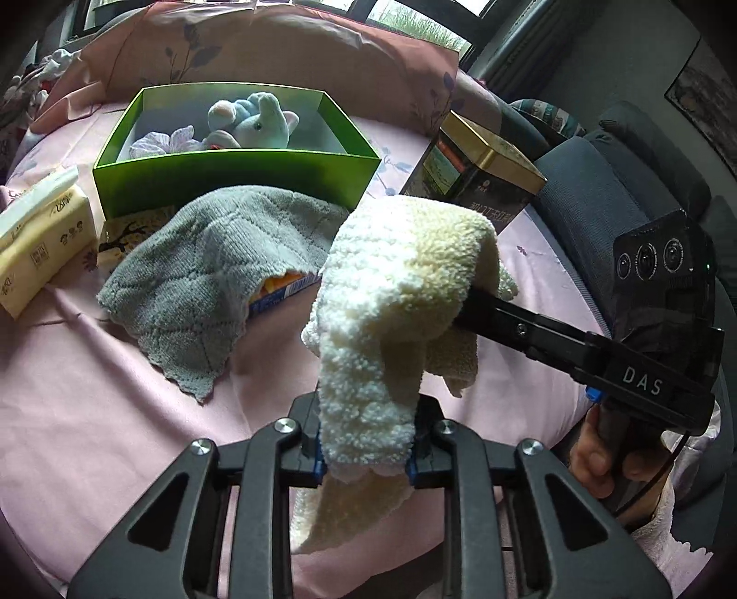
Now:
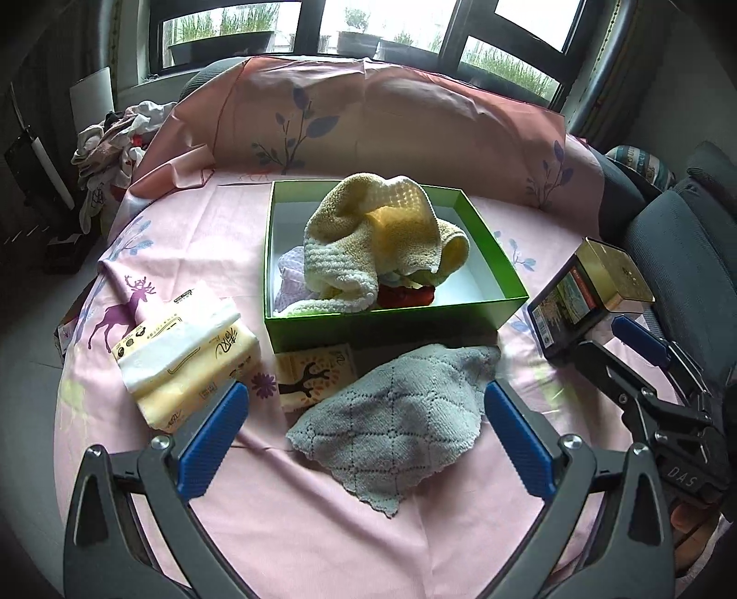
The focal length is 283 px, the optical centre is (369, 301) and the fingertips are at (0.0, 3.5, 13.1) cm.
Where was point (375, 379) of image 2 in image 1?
[180, 215]
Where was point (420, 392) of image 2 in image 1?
[220, 215]
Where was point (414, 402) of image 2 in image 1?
[213, 226]
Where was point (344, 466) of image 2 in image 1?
[147, 328]
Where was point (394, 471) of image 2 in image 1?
[197, 328]
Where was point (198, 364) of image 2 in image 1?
[35, 224]
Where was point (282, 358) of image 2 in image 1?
[110, 222]
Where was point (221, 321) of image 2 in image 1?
[61, 183]
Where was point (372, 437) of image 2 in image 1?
[173, 282]
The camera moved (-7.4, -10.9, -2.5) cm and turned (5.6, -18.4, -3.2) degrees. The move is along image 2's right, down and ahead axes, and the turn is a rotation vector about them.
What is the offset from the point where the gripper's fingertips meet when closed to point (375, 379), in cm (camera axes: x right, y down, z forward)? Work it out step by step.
Same point in image 1: (180, 215)
Lens distortion: too large to triangulate
Estimated depth ≈ 21.8 cm
Right of the camera ≈ 0.4 cm
Down from the camera ≈ 6.2 cm
From the fingertips = (right, down, depth) − fingertips = (0.4, 6.2, 21.8) − (0.0, 3.5, 13.1) = (0.4, 2.7, 8.7) cm
Between the fingers? no
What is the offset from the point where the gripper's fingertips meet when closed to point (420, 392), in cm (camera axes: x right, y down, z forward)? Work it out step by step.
Same point in image 1: (220, 215)
Lens distortion: too large to triangulate
Estimated depth ≈ 20.2 cm
Right of the camera ≈ 3.8 cm
Down from the camera ≈ 6.8 cm
From the fingertips = (right, down, depth) − fingertips = (3.8, 6.8, 20.2) − (0.0, 3.5, 13.1) = (3.8, 3.3, 7.1) cm
Between the fingers? no
